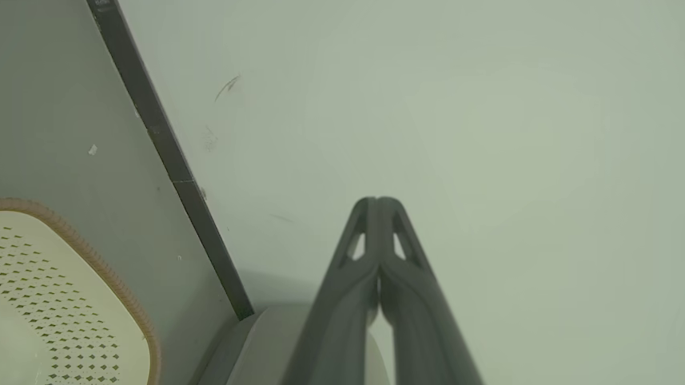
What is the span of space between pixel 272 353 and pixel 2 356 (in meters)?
0.359

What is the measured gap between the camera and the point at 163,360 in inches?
26.74

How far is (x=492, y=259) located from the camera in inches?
26.37

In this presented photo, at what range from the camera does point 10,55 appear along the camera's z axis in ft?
1.490

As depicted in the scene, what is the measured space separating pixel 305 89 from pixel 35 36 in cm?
33.7

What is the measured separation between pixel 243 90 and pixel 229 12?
0.368 ft

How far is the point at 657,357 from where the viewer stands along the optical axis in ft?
2.317

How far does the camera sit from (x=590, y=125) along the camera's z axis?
497 mm

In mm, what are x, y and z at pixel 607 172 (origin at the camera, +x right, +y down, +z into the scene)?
(390, -26, 528)

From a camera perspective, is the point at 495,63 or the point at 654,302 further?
the point at 654,302

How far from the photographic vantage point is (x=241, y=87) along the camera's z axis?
58.8 centimetres

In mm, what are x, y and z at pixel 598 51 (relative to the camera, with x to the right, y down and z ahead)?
(324, -178, 442)

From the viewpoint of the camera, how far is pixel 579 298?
672 mm

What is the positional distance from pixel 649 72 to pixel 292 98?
48.6 centimetres

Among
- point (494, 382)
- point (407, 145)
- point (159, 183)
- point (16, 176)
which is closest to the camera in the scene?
point (16, 176)

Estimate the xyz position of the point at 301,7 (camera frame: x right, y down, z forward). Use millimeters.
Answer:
(-54, -245, 500)

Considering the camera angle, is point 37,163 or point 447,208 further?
point 447,208

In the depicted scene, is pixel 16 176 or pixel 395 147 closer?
pixel 16 176

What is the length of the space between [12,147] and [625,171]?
786mm

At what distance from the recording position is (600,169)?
52.7 cm

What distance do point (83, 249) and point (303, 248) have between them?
1.348ft

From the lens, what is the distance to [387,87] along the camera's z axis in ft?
1.766

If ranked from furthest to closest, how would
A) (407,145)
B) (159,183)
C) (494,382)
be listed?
(494,382)
(159,183)
(407,145)
